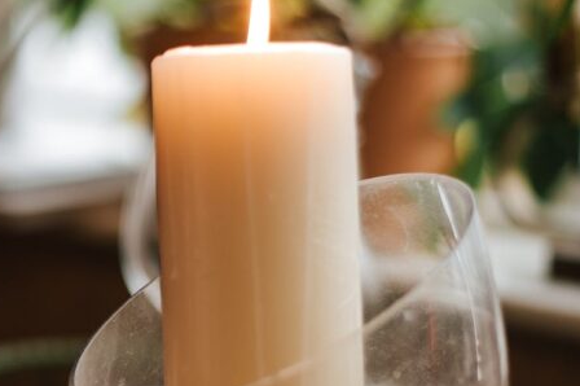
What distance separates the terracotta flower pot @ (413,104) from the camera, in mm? 1675 mm
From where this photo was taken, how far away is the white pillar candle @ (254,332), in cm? 83.0 cm
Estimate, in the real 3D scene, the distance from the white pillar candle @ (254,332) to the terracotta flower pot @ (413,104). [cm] 89.3 cm
